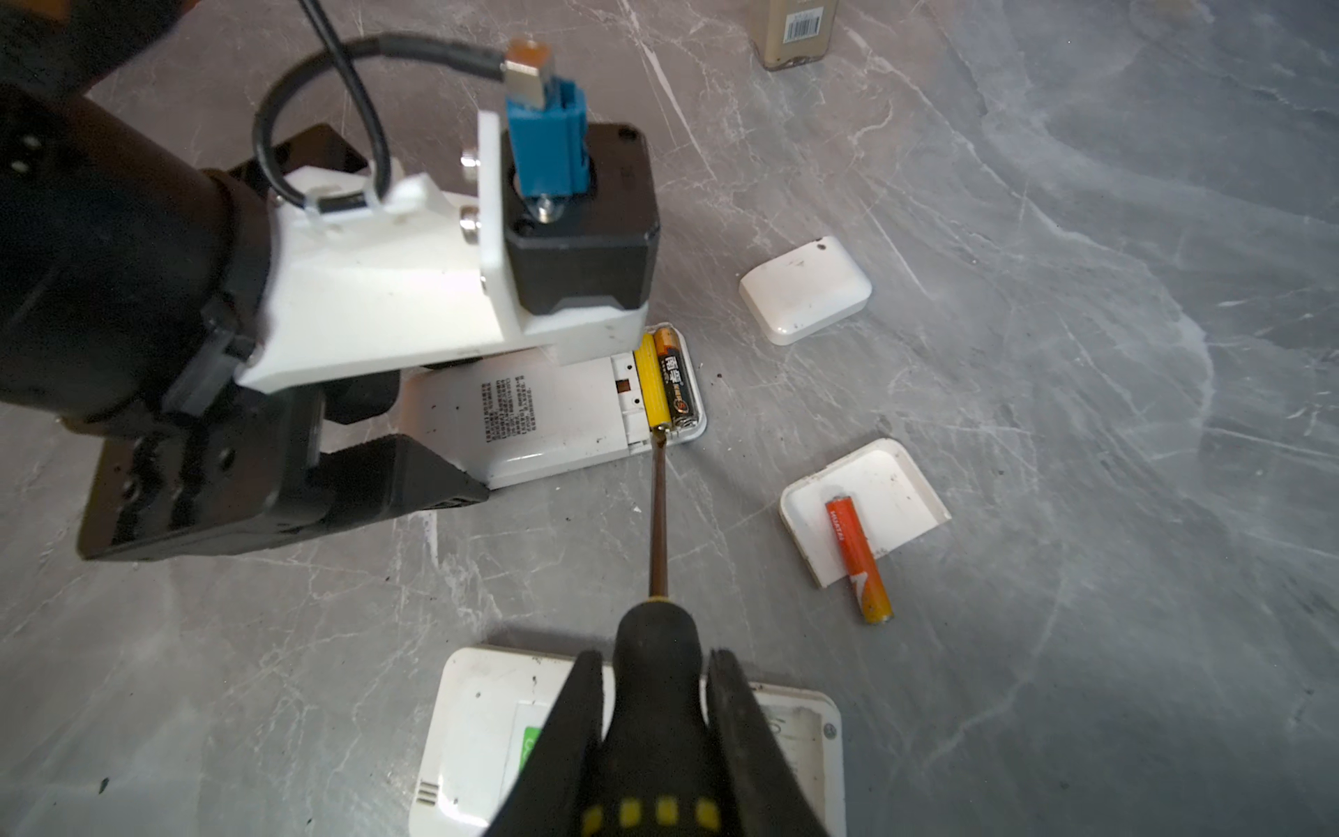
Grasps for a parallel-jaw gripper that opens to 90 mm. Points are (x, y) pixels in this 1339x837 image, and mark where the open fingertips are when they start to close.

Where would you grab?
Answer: [[774, 251], [838, 345]]

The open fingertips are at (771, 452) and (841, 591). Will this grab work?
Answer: No

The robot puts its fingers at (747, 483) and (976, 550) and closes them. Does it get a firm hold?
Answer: Yes

